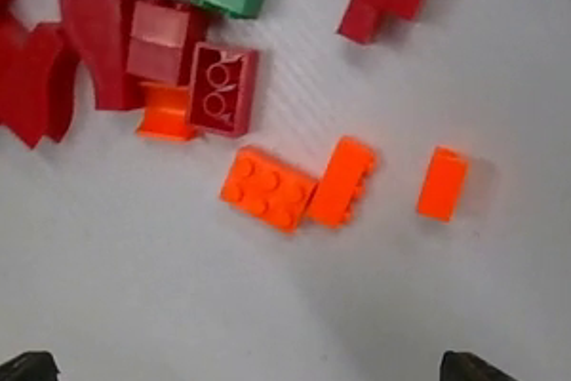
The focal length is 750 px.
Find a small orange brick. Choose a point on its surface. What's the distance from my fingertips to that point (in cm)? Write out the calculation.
Where the fingertips would meet: pixel (242, 370), depth ≈ 14.9 cm
Small orange brick: pixel (263, 187), depth ≈ 20.8 cm
Forward = object depth - fingertip depth = 20.8 - 14.9 = 5.9 cm
Right of the fingertips ≈ 0.4 cm
Down from the fingertips ≈ -4.4 cm
Distance = √(forward² + right² + down²) = √(5.9² + 0.4² + (-4.4)²) = 7.4 cm
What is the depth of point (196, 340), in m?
0.241
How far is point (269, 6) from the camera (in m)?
0.202
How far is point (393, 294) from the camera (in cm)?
21.7
